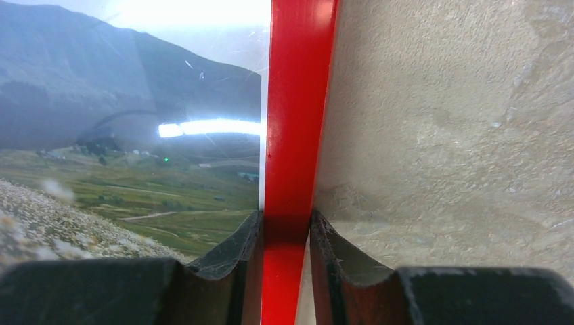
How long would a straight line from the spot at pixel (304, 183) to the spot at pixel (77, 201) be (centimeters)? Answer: 15.7
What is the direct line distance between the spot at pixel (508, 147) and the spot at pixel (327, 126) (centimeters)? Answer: 7.1
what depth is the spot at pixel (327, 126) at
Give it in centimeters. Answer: 12.6
